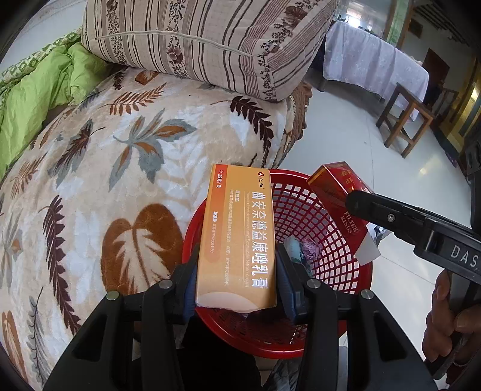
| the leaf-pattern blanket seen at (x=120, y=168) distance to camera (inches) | 8.5 |
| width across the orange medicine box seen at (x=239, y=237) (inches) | 1.8 |
